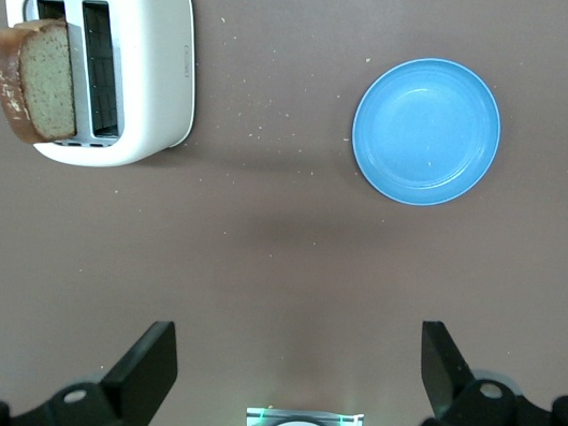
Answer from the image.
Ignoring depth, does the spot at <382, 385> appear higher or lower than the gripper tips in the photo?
Lower

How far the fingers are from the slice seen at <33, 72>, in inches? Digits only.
13.1

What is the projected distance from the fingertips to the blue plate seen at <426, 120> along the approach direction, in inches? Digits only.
16.2

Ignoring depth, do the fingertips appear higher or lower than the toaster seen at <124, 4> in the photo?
Lower

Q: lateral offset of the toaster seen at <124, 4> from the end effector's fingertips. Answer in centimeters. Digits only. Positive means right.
-18.0

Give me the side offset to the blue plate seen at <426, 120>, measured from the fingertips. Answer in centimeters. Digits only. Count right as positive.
14.5

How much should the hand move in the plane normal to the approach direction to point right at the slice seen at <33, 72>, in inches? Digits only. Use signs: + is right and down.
(-9.3, -5.1)

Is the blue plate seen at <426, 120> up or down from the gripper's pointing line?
up

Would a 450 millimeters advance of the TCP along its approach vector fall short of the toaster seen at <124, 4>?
No

